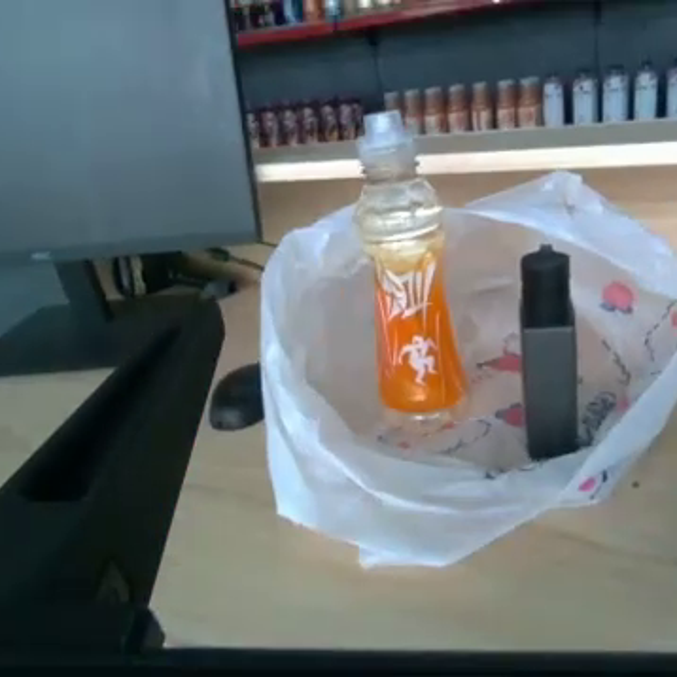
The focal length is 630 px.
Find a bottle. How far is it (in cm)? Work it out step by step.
Position in the image: (420, 375)
Edge pixels: (383, 112), (427, 423)
Size in the image = √((427 - 383)² + (423 - 112)²) = 314 px
True size ≈ 23.4 cm
Distance from the camera = focal length · true size / size in the image = 630 · 23.4 / 314 = 46.9 cm
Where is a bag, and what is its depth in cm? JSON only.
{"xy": [416, 494], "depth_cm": 39.8}
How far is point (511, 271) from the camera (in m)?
0.555
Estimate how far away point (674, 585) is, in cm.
34.0
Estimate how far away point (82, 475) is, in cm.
7.9
